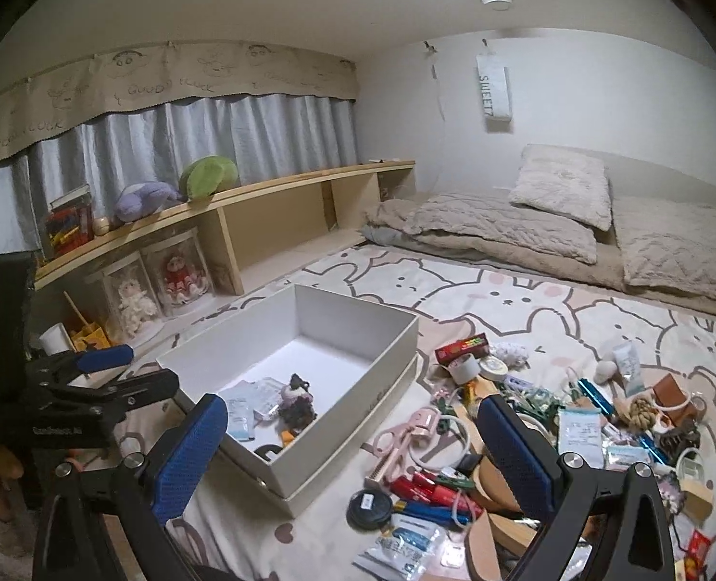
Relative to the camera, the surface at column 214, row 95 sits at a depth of 81.6 cm.
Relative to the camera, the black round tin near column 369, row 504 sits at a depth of 25.9 cm.
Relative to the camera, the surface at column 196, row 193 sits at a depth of 59.0 cm.
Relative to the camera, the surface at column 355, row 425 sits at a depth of 32.6 cm.
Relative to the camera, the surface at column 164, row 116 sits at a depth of 70.3 cm.
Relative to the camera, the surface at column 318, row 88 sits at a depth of 117.6 cm.
